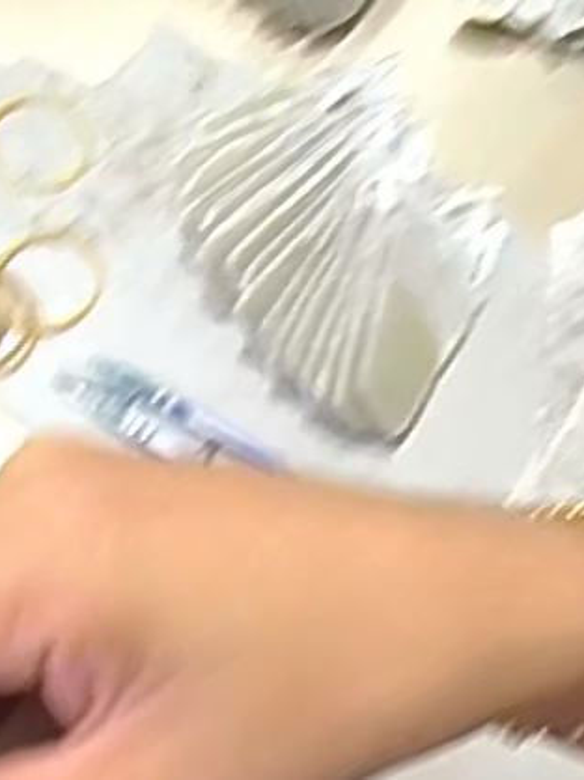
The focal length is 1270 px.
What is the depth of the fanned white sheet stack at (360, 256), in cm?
48.0
